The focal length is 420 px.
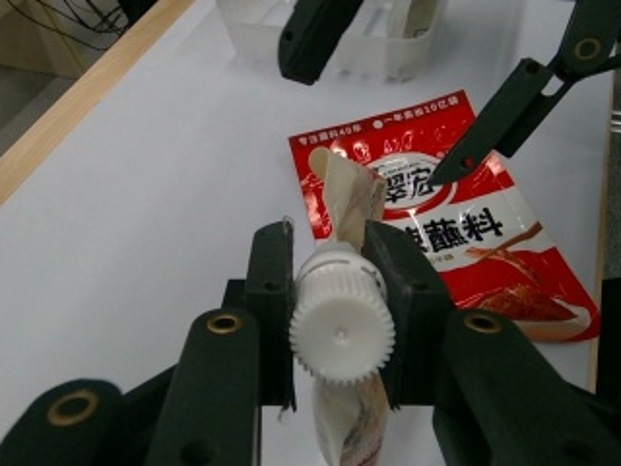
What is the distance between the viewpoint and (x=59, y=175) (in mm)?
403

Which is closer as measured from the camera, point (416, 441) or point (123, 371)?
point (416, 441)

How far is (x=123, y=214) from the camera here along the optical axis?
366 mm

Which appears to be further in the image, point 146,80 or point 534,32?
point 146,80

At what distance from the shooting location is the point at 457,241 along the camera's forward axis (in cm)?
30.9

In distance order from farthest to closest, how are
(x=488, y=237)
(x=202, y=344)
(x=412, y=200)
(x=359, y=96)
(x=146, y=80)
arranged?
1. (x=146, y=80)
2. (x=359, y=96)
3. (x=412, y=200)
4. (x=488, y=237)
5. (x=202, y=344)

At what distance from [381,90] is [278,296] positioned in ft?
1.25

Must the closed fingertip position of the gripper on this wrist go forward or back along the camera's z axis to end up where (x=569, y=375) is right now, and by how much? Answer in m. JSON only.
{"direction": "forward", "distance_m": 0.145}

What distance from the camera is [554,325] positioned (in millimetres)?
260

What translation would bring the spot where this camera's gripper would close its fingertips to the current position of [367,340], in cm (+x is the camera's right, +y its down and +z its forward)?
(0.8, 1.2, -3.8)

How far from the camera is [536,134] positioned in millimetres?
365

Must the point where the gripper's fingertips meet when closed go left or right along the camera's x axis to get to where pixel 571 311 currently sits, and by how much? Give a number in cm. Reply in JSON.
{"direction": "right", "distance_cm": 15.4}

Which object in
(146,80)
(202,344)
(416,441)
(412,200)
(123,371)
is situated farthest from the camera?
(146,80)

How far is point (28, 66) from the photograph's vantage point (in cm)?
161.1

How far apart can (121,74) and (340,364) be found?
0.55 metres

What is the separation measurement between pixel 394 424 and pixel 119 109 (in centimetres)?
41.0

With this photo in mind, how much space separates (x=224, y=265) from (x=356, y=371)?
259 mm

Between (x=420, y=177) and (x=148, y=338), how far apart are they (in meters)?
0.24

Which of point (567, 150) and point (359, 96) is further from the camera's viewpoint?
point (359, 96)

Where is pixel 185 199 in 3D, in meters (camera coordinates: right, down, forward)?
(-0.112, -0.030, 0.369)

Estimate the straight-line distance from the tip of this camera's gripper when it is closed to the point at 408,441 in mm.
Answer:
184

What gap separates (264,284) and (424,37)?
0.37 meters

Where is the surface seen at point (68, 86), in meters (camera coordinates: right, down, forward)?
(-0.923, -0.560, 1.544)

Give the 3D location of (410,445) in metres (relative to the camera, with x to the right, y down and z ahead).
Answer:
(0.057, 0.123, 0.246)

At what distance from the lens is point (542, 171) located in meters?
0.34

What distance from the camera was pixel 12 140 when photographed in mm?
1405

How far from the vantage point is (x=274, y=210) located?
13.81 inches
